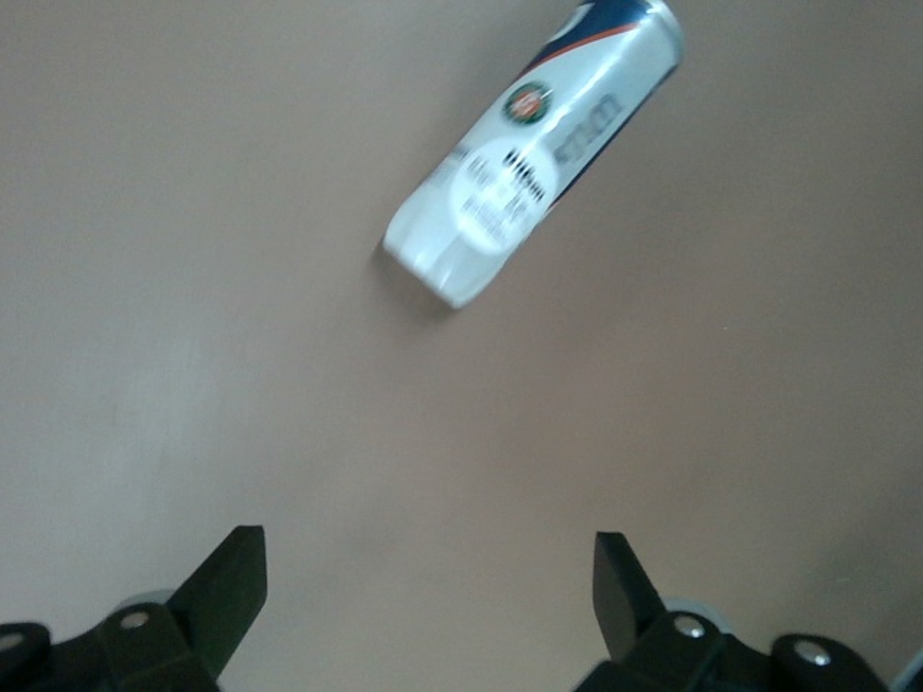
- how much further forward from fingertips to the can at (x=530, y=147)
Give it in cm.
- 18.2 cm
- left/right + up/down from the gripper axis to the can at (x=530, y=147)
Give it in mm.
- 48 mm to the right, 168 mm up
